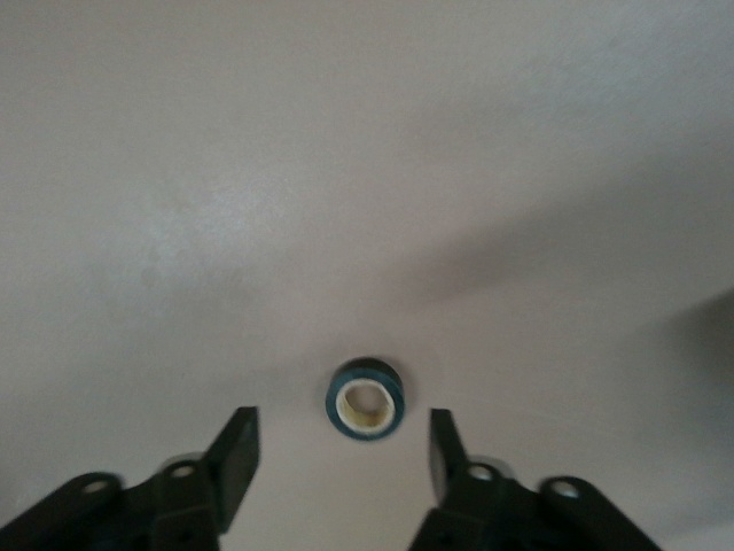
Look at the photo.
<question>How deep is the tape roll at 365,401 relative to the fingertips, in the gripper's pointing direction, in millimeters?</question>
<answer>To be level with the tape roll at 365,401, the gripper must still advance 139 mm.</answer>
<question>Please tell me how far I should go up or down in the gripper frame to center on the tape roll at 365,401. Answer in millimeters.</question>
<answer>The gripper's vertical error to the tape roll at 365,401, expressed in its own frame, is 33 mm down.</answer>
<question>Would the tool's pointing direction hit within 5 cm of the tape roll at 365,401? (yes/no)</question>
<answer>Yes</answer>
